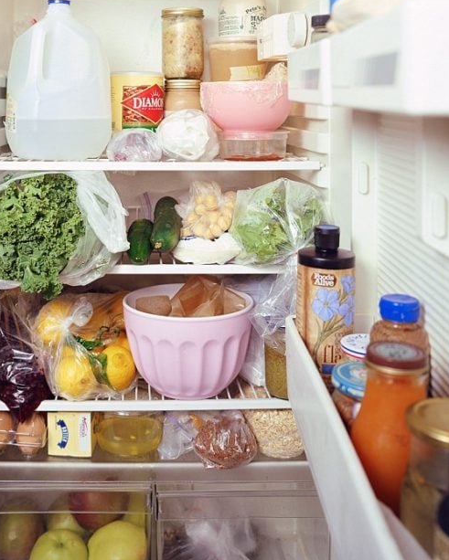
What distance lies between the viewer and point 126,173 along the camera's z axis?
5.56 feet

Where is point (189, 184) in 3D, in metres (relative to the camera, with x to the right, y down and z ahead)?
(-0.08, -0.23, 1.76)

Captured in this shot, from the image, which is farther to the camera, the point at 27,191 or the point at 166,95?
the point at 166,95

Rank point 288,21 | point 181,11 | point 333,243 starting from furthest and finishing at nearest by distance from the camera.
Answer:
1. point 181,11
2. point 288,21
3. point 333,243

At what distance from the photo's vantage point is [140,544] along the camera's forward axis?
1429mm

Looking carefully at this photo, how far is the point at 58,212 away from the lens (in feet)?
4.32

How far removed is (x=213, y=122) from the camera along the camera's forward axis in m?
1.44

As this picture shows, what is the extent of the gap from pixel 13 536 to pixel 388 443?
39.4 inches

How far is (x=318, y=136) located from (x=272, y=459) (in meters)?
0.62

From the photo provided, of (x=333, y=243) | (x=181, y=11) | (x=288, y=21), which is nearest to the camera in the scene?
(x=333, y=243)

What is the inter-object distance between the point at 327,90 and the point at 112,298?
0.96 m

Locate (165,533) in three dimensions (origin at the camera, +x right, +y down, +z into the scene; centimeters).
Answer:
(-11, 49, 144)

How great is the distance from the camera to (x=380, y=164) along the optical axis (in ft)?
3.67

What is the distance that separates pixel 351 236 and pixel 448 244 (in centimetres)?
44

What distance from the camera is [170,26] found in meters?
1.53

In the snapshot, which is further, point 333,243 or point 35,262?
point 35,262

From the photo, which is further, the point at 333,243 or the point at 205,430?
the point at 205,430

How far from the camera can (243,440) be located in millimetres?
1434

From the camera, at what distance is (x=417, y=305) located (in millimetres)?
770

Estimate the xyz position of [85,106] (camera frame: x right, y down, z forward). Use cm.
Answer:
(-26, -32, 139)

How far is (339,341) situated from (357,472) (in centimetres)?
37

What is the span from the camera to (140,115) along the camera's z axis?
148 centimetres

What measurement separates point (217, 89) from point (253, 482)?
2.45ft
